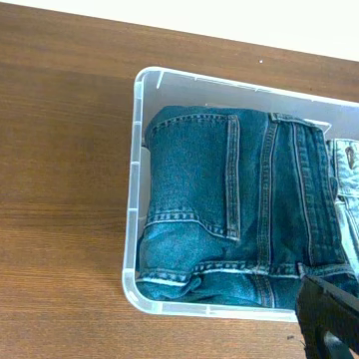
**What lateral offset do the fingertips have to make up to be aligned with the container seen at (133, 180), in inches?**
left by 0.3 in

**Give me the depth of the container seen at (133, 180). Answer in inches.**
12.5 in

